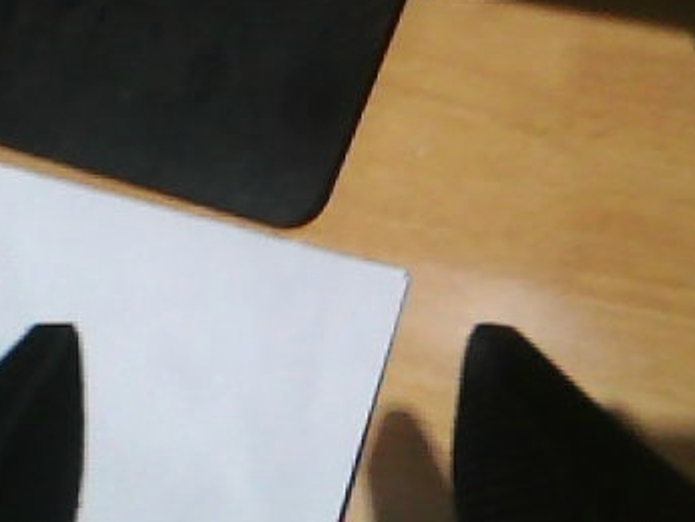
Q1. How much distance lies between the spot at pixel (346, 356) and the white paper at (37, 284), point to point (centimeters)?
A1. About 8.9 centimeters.

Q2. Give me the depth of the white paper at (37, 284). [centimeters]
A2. 27.0 centimeters from the camera.

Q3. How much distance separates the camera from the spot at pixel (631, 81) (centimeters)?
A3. 27.4 centimeters from the camera.

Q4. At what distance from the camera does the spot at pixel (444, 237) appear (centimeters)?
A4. 26.3 centimeters from the camera.

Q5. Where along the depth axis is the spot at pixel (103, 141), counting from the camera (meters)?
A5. It's roughly 0.286 meters from the lens.

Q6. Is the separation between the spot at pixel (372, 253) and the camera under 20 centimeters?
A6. nope

